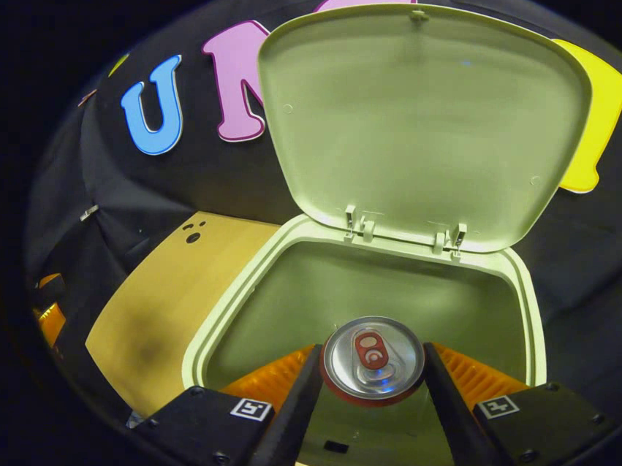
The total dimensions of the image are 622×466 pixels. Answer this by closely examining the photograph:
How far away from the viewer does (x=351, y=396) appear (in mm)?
99

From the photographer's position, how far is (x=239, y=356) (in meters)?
0.149

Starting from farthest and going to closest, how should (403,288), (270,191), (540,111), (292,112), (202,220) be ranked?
(202,220)
(270,191)
(403,288)
(292,112)
(540,111)

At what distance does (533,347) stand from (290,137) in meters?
0.214

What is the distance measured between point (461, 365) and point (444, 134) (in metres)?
0.145

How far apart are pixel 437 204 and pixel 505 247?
0.218ft

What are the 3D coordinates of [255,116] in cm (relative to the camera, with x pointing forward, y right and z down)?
(33.7, -10.4, -21.6)

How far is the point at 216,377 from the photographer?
11.8 cm

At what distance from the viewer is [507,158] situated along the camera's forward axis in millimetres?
88

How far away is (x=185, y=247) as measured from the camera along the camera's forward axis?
2.239ft

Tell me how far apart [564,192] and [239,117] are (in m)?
0.547

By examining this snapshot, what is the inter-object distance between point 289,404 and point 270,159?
1.374ft

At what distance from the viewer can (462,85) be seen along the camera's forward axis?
7.4cm

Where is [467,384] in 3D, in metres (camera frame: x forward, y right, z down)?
(0.068, 0.067, 0.080)

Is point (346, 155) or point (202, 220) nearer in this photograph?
point (346, 155)

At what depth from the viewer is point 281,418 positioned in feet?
0.211

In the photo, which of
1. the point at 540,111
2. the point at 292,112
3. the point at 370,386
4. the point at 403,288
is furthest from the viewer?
the point at 403,288

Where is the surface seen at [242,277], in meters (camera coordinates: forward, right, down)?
(0.162, -0.051, 0.035)

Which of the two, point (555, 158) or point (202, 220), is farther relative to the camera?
point (202, 220)

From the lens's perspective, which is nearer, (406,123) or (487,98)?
(487,98)

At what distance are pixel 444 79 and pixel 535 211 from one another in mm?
107

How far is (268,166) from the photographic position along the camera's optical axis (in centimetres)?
43.7

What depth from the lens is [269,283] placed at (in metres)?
0.186
